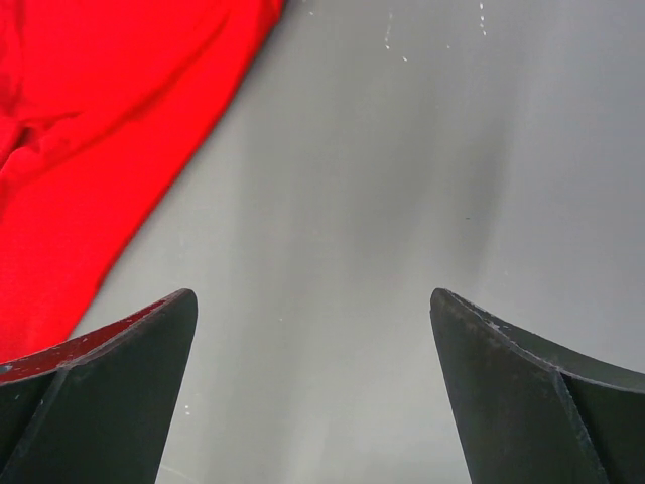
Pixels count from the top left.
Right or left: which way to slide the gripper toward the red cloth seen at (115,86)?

Left

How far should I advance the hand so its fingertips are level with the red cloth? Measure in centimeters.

17.1 centimeters

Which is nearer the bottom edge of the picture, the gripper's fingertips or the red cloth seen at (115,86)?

The gripper's fingertips

